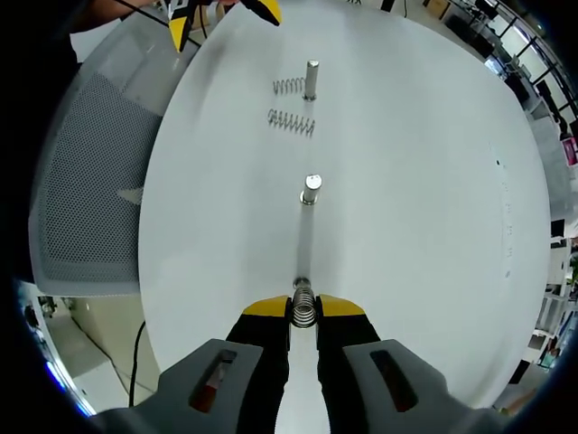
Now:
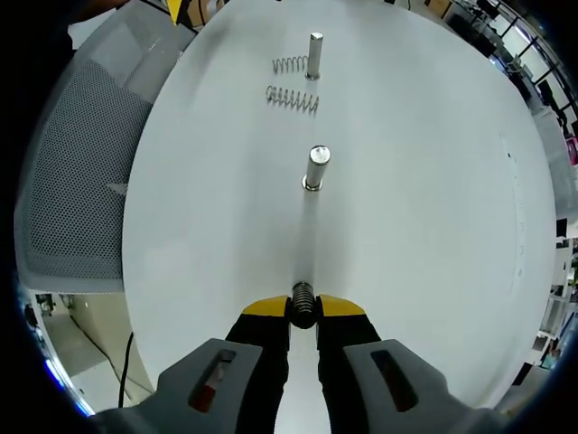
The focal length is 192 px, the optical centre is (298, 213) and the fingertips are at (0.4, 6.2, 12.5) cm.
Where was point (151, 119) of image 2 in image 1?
[160, 134]
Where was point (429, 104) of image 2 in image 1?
[419, 117]
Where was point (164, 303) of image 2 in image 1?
[177, 303]
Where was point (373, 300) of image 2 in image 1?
[364, 298]
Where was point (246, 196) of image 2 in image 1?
[251, 209]
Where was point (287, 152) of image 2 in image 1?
[286, 170]
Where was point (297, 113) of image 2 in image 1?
[295, 134]
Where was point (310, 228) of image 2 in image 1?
[307, 236]
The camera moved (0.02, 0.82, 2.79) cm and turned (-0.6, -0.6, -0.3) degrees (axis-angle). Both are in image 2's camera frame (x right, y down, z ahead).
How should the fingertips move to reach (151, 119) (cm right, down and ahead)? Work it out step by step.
In image 1: (160, 134)
Lens distortion: too large to triangulate
Depth by eye ≈ 16.7 cm
Right of the camera ≈ -18.6 cm
Down from the camera ≈ -11.8 cm
From the fingertips = (right, down, depth) - fingertips = (-18.6, -11.8, 16.7) - (0.4, 6.2, 12.5) = (-19.0, -18.0, 4.2) cm
Would closing now pinch that exact spot? no
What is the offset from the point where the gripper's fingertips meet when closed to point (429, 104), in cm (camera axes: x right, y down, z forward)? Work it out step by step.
In image 1: (419, 117)
Lens distortion: too large to triangulate
Depth by eye ≈ 17.4 cm
Right of the camera ≈ 16.9 cm
Down from the camera ≈ -14.0 cm
From the fingertips = (right, down, depth) - fingertips = (16.9, -14.0, 17.4) - (0.4, 6.2, 12.5) = (16.5, -20.2, 4.9) cm
Would closing now pinch that exact spot? no
